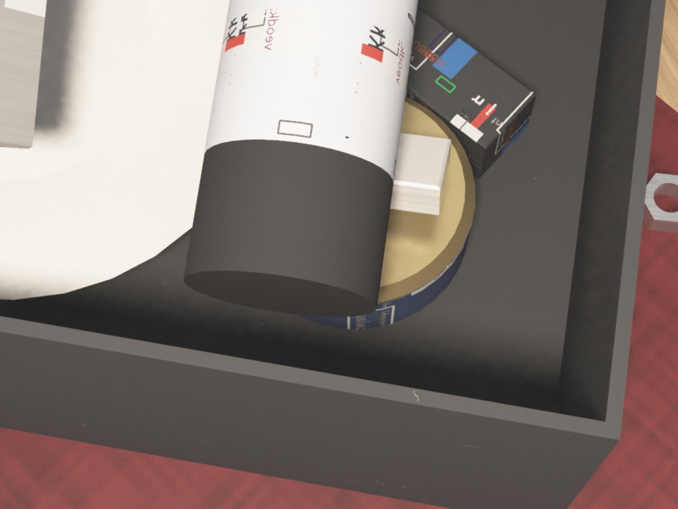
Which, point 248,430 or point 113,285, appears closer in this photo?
point 248,430

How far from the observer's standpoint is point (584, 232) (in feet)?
1.576

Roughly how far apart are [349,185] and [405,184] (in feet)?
0.181

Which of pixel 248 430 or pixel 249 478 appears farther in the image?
pixel 249 478

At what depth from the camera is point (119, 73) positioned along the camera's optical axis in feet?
1.592

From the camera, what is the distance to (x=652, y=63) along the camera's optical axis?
396 mm

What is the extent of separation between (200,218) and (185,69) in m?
0.105

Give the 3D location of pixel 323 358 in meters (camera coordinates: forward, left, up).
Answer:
(0.484, 0.005, -0.038)

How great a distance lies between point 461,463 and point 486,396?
76 millimetres

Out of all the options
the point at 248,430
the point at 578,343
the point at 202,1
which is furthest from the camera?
the point at 202,1

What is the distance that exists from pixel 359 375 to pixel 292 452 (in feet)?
0.191

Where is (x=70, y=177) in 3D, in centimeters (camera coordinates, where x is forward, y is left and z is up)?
(47.2, 9.5, 2.7)

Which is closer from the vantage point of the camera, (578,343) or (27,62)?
(27,62)

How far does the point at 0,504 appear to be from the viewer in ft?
1.533

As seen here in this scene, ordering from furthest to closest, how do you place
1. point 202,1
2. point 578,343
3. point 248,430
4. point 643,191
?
point 202,1, point 578,343, point 248,430, point 643,191

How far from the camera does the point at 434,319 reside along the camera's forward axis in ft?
1.607

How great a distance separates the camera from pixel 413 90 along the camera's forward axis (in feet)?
1.625

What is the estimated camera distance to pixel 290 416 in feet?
1.283

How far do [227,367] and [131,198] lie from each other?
5.15 inches

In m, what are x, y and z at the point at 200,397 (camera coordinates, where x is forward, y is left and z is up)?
(0.390, 0.040, -0.042)

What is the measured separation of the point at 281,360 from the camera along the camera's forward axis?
1.587ft

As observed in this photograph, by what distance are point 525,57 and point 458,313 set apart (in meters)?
0.112

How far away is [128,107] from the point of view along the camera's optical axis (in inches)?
19.09
